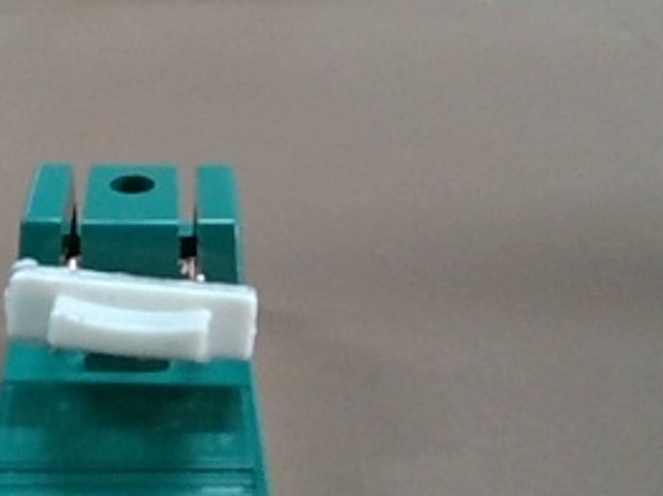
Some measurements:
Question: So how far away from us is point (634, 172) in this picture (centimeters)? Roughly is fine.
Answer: 34

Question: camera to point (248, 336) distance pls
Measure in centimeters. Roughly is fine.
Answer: 15

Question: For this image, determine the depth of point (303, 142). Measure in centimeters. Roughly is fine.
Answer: 34

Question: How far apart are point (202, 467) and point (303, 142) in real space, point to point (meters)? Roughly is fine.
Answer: 0.21

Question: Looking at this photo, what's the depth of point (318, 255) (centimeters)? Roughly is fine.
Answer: 27

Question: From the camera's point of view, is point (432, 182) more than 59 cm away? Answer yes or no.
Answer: No.

